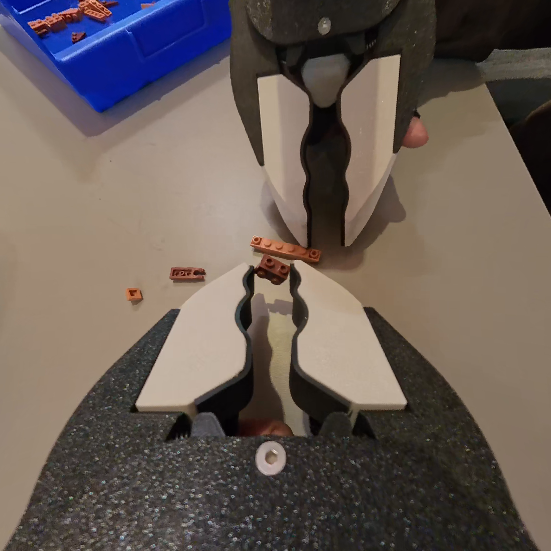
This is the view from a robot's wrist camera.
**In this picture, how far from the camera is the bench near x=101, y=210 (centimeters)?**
Its depth is about 20.3 cm.

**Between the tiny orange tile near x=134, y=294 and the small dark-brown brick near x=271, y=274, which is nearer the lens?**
The small dark-brown brick.

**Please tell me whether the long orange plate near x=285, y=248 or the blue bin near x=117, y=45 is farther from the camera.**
The blue bin is further away.

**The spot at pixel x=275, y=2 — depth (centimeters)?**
It's roughly 11.9 cm from the lens.

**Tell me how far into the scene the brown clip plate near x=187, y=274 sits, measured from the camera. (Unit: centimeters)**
It's about 17.2 cm away.

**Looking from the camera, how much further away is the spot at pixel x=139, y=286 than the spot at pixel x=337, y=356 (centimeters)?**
About 9.9 cm further away.

